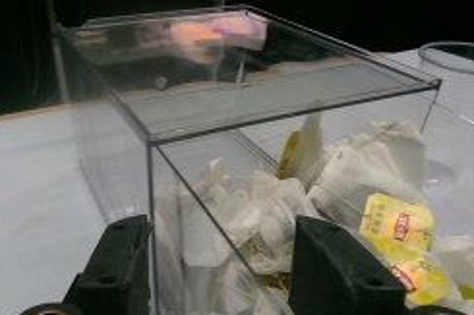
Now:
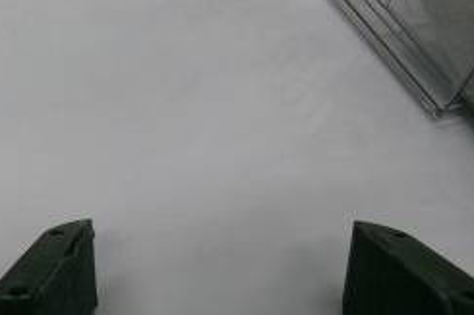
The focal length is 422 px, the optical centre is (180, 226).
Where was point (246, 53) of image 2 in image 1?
[59, 285]
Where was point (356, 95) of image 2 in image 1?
hidden
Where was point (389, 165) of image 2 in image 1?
out of view
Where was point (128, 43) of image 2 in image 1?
out of view
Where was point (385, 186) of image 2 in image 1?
out of view
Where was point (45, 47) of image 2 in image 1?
out of view
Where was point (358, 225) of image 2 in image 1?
on the gripper
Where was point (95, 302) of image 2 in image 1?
on the gripper
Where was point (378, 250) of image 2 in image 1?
on the gripper
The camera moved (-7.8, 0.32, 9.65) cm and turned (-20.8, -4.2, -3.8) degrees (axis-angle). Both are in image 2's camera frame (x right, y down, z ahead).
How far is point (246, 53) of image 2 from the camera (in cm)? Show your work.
Same point in image 1: (59, 285)
Lens distortion: small
With the camera's turn undone = (59, 285) rotated by (20.8, 4.2, 3.8) degrees = (92, 123)
Parallax in x = 92 - 246 = -154 px
Pixels from centre = 92 - 180 = -88 px
Depth = (focal length · move right - pixels from centre · move ahead) / parallax = (422 · (-7.8) - (-88) · 9.65) / (-154) = (-3291.6 - (-849.2)) / (-154) = -2442.4 / (-154) = 15.9 cm
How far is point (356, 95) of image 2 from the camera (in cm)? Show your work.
Same point in image 1: hidden, so can't triangulate
Depth ≈ 14.4 cm
